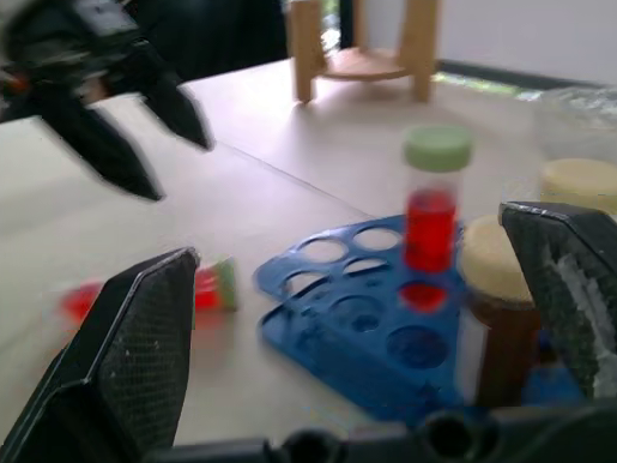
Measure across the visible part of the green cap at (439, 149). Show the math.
Real size ~ 3.5 cm
Edge pixels: (404, 149), (471, 149)
Size in the image = 471 - 404 = 67 px
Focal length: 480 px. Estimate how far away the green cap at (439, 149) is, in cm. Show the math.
Depth = focal length * real size / size in the image = 480 * 3.5 / 67 = 25.1 cm
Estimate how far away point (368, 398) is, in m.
0.223
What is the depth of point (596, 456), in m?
0.046
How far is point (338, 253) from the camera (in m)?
0.309
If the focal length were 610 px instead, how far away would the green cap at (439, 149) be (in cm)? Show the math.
Depth = focal length * real size / size in the image = 610 * 3.5 / 67 = 31.9 cm
